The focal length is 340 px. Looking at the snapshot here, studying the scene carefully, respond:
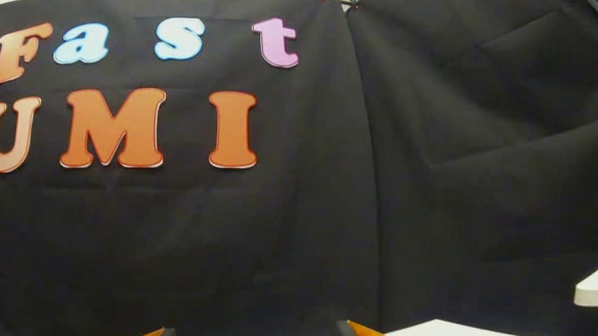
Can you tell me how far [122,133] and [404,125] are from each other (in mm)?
1036

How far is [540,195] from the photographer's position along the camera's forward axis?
0.72 m

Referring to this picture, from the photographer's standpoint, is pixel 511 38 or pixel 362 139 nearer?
pixel 511 38

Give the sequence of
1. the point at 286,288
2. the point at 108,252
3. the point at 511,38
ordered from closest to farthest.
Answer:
the point at 511,38
the point at 108,252
the point at 286,288

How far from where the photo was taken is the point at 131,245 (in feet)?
3.39

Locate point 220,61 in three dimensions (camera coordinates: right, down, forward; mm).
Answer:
(-302, -495, 1266)

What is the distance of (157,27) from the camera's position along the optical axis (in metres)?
1.24

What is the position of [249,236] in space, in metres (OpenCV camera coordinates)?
(-0.173, 0.279, 1.152)

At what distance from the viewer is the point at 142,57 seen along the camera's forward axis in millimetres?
1184

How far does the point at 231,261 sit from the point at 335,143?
0.64 meters

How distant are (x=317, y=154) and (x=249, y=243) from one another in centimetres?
46.1

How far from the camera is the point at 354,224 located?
123.9cm

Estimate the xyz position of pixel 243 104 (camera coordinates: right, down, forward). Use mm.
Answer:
(-206, -282, 1243)

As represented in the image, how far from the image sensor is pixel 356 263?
1.21 meters

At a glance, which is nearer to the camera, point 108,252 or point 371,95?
point 108,252

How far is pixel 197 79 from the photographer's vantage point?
1215 millimetres

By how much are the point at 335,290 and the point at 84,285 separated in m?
0.94

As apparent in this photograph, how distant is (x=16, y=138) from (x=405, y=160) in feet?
4.92

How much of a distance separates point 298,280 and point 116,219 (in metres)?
0.71

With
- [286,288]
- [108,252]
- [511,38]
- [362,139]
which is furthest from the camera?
[362,139]

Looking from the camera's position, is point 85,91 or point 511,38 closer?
point 511,38

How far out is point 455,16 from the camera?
0.96 metres

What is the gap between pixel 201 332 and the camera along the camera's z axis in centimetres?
105.4
